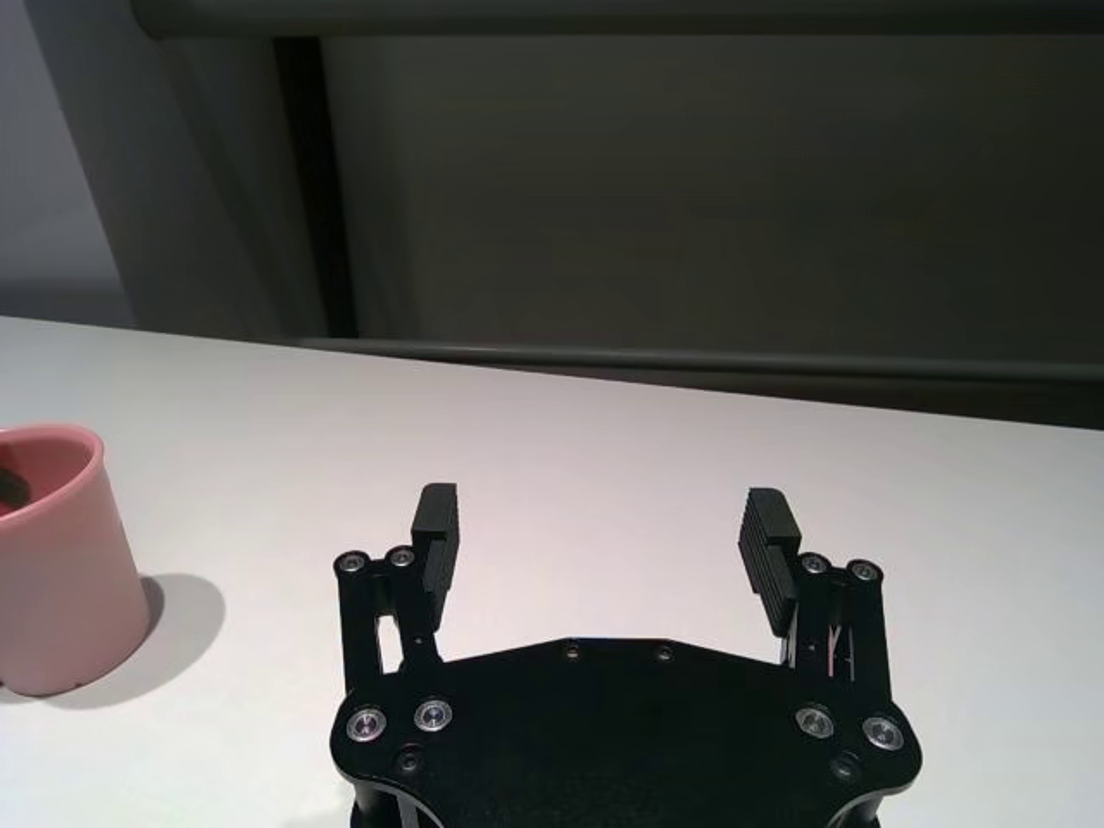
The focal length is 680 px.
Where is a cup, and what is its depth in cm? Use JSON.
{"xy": [54, 559], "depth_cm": 22.7}
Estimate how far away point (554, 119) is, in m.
0.823
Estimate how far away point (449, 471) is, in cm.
37.6
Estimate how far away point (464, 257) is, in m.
0.929
